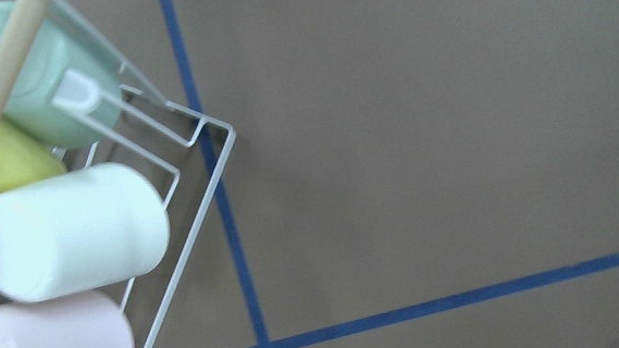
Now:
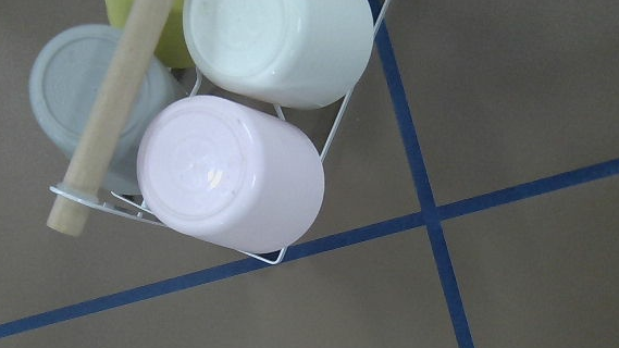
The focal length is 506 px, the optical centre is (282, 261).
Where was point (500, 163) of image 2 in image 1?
[324, 304]
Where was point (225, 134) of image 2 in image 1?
out of view
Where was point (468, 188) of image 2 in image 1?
[296, 325]
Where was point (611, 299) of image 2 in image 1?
out of view
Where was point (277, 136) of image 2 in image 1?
[55, 336]
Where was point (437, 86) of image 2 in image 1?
[269, 234]
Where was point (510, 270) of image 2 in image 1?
out of view
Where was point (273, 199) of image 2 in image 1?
out of view
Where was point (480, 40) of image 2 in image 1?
[305, 194]
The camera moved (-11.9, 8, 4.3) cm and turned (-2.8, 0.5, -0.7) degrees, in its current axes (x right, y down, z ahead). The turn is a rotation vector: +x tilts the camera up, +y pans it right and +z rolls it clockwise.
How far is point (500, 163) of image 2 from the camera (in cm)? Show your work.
Same point in image 1: (324, 304)
Lens distortion: small
With the camera's turn undone = (324, 304) rotated by (2.8, -0.5, 0.7) degrees = (319, 280)
Disparity in x = 319 - 500 = -181 px
Pixels from centre = 319 - 282 = 37 px
Depth = (focal length * move right - pixels from centre * move ahead) / disparity = (506 * (-11.9) - 37 * 4.3) / (-181) = (-6021.4 - 159.1) / (-181) = -6180.5 / (-181) = 34.1 cm
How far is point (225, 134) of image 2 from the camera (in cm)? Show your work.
Same point in image 1: out of view, so can't triangulate
Depth by eye ≈ 20.1 cm
